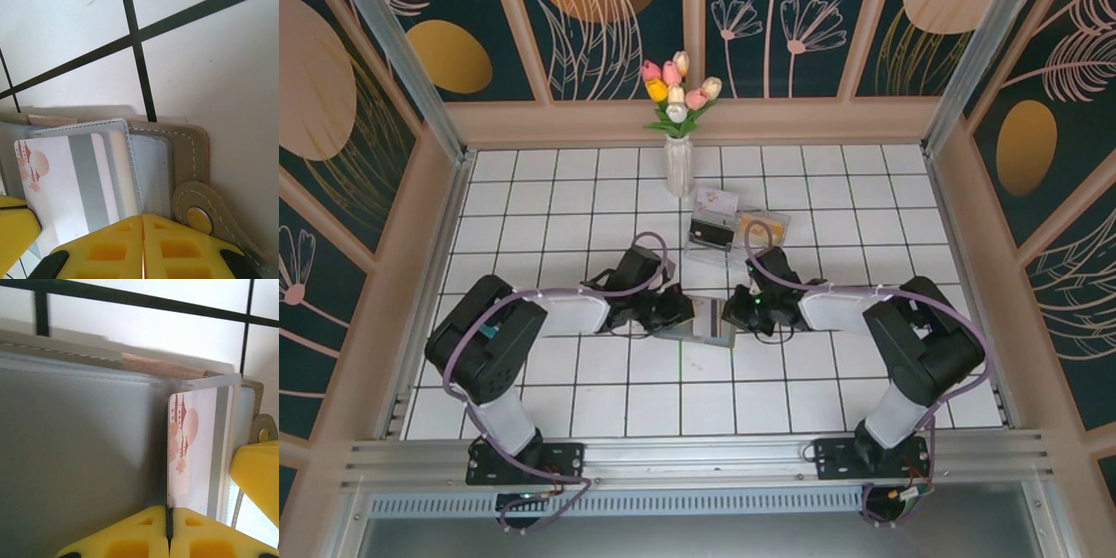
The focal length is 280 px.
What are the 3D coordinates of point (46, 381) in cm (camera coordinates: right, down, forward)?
(-2.4, -1.0, 7.5)

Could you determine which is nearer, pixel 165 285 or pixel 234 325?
pixel 165 285

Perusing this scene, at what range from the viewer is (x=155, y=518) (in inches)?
3.20

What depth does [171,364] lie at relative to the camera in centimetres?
10.7

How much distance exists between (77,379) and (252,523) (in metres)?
0.171

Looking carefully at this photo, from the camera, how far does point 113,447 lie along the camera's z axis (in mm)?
93

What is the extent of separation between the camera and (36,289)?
72mm

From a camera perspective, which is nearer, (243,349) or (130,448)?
(130,448)

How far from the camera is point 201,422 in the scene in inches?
4.41

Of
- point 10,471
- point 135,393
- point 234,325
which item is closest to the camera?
point 10,471

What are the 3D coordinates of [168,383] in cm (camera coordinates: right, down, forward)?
(1.1, -1.3, 10.4)

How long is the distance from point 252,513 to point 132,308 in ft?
0.534

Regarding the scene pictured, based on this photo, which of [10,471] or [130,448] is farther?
[130,448]

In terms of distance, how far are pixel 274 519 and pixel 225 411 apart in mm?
51

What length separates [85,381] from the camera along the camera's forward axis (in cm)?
8.2

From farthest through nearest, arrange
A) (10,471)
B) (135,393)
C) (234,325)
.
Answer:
(234,325) > (135,393) > (10,471)

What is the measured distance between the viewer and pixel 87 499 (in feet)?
0.298

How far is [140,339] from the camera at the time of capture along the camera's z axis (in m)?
0.096

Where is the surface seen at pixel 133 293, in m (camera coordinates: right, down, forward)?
(-0.002, -0.040, 0.090)

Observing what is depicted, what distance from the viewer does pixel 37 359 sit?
0.073m

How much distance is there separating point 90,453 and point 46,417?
0.018 m

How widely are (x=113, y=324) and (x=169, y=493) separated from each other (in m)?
0.060

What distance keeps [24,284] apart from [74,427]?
0.124 ft
